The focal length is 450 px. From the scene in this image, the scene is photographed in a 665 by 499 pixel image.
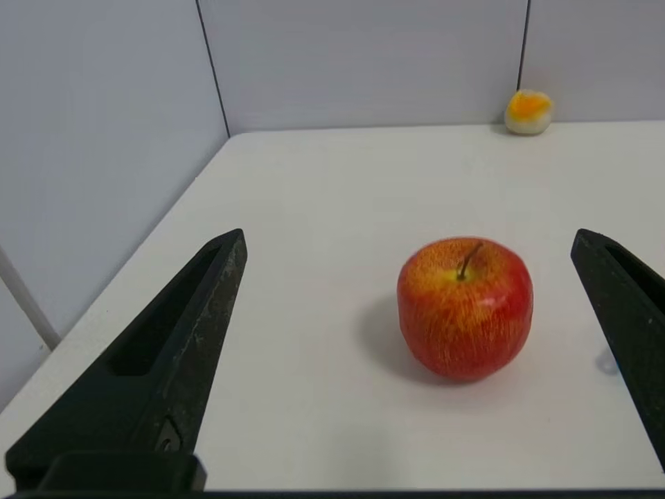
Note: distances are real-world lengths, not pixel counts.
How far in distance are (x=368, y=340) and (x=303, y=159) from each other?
327mm

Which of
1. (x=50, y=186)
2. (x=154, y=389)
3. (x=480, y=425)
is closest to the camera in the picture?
(x=154, y=389)

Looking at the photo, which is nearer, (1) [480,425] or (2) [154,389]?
(2) [154,389]

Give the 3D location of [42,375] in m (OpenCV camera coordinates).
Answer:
(-0.188, 0.083, 0.306)

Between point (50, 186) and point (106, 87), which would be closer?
point (50, 186)

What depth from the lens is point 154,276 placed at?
0.387 m

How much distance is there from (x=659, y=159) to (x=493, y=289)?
0.395 meters

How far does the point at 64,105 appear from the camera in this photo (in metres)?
0.349

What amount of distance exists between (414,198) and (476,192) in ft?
0.213

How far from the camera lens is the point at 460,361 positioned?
0.232 meters

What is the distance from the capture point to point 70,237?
1.160ft

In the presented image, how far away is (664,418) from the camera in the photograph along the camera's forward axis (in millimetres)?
79

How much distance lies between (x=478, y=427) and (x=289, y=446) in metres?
0.102

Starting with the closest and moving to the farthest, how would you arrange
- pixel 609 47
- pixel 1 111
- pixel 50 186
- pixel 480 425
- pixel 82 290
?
1. pixel 480 425
2. pixel 1 111
3. pixel 50 186
4. pixel 82 290
5. pixel 609 47

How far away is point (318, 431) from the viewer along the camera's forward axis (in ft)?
0.803

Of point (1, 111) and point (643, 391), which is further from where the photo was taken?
point (1, 111)

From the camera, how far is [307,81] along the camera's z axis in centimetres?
61.5

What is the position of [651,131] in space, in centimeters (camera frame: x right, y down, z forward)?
(41.1, -15.2, 53.7)

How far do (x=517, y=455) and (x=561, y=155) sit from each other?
0.397 meters

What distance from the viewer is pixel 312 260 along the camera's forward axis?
1.247ft

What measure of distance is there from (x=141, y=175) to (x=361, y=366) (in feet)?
0.995

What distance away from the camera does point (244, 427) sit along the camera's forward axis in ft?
0.833

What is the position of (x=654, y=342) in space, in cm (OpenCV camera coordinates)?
(6.3, 1.8, 8.2)
